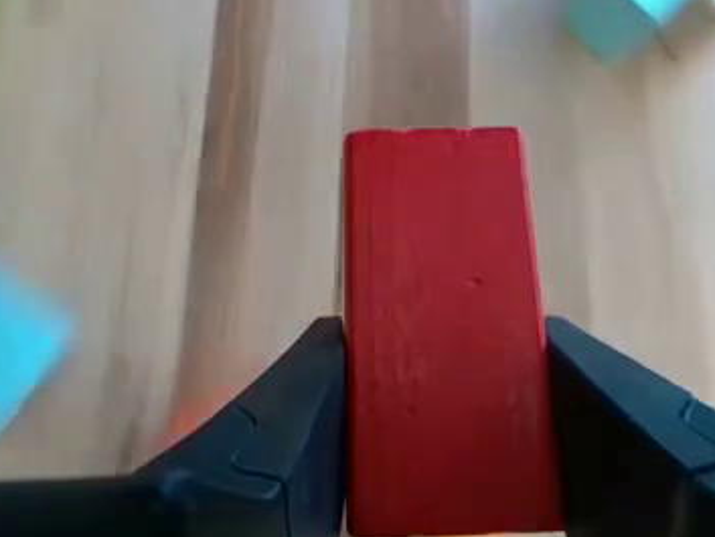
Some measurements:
[request] For my lab report, what is the width of the red block? [centimeters] Digits only.
[reply] 2.8
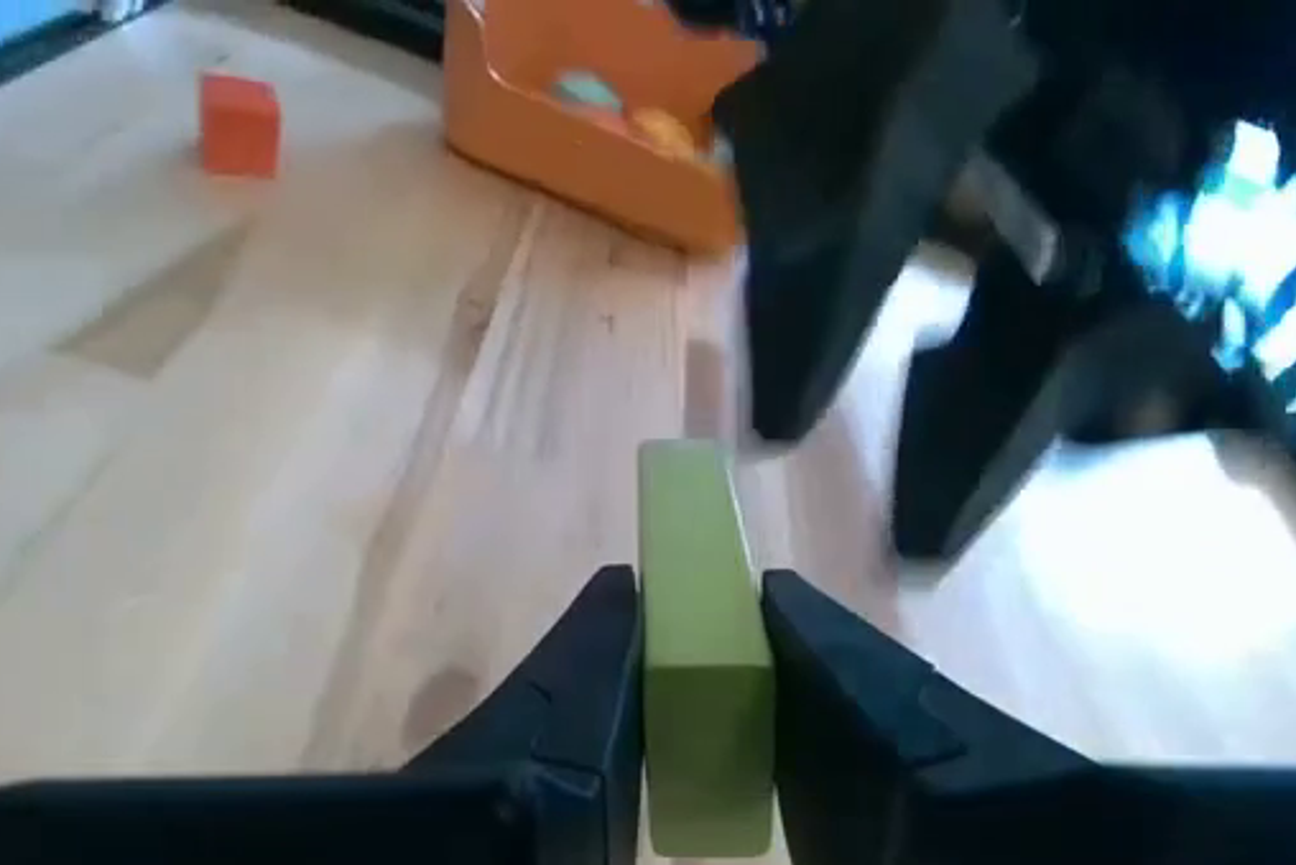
[request] For my lab report, what is the width of the orange block at 241,116? [centimeters] Digits only.
[reply] 3.1
